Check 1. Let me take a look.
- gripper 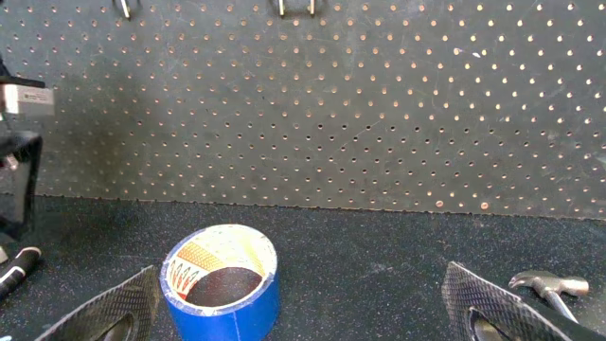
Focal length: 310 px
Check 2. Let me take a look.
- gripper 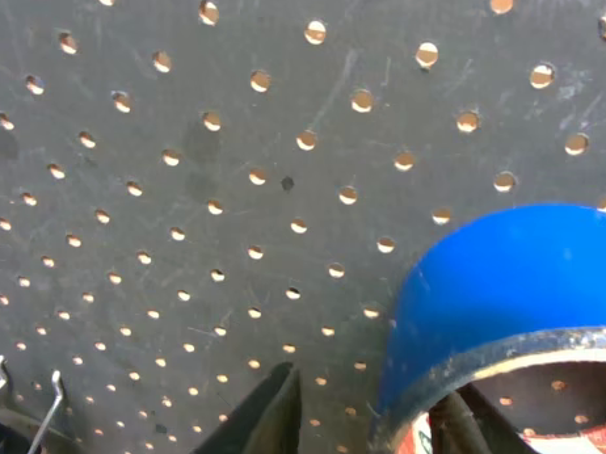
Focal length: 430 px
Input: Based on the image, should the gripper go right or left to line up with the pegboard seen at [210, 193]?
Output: left
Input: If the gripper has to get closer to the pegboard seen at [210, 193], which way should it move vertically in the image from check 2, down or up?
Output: up
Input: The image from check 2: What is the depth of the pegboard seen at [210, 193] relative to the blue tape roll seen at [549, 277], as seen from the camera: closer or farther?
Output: farther
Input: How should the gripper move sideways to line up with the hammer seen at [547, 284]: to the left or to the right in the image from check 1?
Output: right
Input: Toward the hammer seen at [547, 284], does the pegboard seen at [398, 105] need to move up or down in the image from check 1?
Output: down
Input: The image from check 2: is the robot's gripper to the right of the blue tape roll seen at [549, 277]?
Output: no
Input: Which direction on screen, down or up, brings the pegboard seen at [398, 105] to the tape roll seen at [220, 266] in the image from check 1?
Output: down
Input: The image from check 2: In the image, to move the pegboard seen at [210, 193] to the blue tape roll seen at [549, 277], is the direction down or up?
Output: down
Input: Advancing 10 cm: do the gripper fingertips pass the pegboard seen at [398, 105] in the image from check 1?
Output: no
